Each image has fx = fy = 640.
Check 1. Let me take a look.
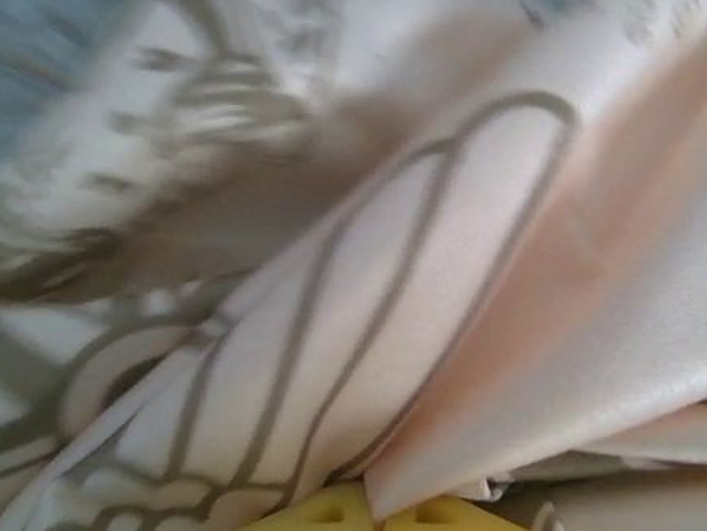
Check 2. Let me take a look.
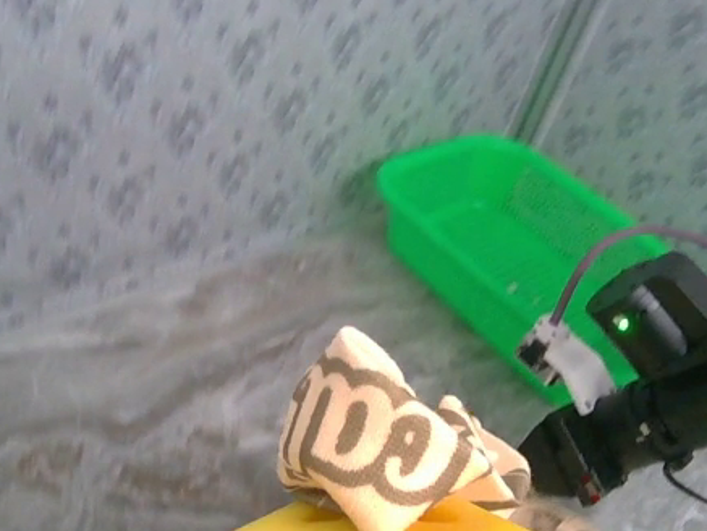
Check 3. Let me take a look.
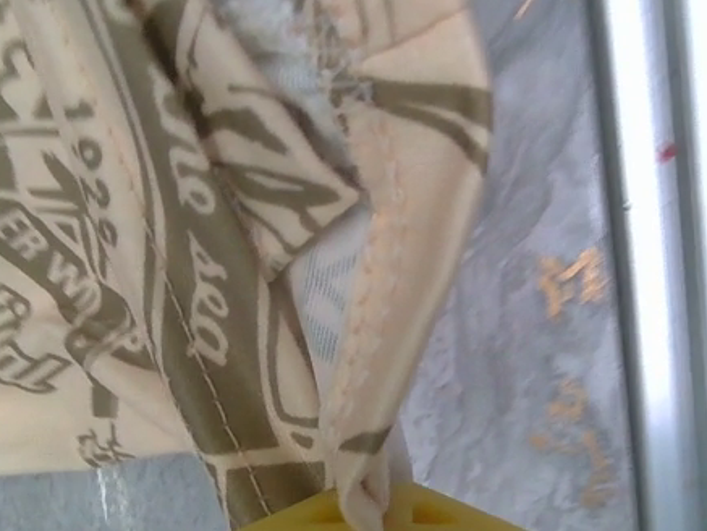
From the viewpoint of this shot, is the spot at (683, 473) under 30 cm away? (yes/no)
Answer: Yes.
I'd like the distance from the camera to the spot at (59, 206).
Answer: About 14.9 cm.
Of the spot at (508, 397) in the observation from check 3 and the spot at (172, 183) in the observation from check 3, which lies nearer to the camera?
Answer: The spot at (172, 183) in the observation from check 3 is closer to the camera.
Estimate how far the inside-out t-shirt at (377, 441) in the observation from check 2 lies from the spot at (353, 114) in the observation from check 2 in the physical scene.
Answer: Roughly 67.6 cm in a straight line.
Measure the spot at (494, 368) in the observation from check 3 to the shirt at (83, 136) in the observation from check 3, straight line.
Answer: approx 11.3 cm
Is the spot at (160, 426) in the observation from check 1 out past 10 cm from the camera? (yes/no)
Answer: No.
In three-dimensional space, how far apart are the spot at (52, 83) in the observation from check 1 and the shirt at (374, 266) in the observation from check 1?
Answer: ~7.7 cm
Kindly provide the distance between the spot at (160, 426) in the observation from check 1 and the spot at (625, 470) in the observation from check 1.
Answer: I'd say 6.6 cm.
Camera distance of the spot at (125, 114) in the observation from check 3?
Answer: About 12.9 cm from the camera.
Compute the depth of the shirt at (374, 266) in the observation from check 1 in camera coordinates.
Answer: Estimated at 7.1 cm.
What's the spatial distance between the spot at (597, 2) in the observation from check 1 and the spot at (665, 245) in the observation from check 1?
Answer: Somewhere around 2.9 cm.
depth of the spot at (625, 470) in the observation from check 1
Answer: 9.2 cm, roughly.
